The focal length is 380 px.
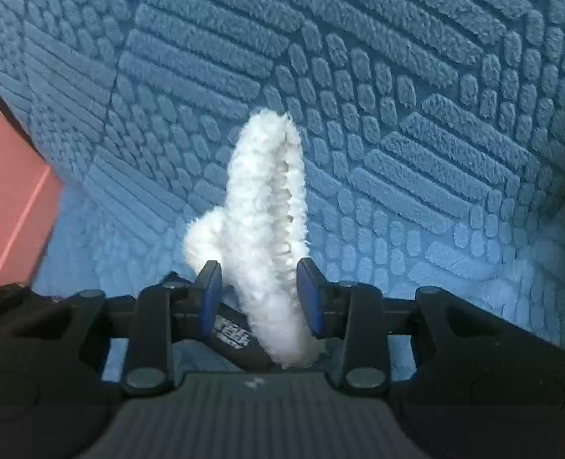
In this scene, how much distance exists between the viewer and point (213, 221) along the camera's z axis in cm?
14.2

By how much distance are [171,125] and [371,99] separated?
91 mm

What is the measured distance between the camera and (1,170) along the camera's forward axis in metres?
0.21

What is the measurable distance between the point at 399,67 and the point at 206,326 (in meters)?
0.10

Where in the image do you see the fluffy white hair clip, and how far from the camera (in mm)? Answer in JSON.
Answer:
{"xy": [266, 221], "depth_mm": 128}

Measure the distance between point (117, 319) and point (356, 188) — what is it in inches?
4.73

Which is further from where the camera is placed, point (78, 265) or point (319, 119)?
point (78, 265)

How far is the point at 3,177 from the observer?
0.703ft

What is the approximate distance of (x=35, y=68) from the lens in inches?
5.52

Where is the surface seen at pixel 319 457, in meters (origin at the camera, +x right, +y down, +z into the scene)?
(0.006, 0.032, 0.045)

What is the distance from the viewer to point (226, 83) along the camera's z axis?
0.440 feet

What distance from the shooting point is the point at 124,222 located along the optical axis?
0.753 feet

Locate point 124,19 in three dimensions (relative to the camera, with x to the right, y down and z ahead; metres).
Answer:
(-0.059, -0.078, 0.114)

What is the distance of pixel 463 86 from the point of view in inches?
4.36

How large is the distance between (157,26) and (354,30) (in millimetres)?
71

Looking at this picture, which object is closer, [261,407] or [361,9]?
[261,407]

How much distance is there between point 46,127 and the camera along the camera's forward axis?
0.18 m

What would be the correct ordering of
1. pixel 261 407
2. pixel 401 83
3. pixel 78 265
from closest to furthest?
pixel 261 407, pixel 401 83, pixel 78 265
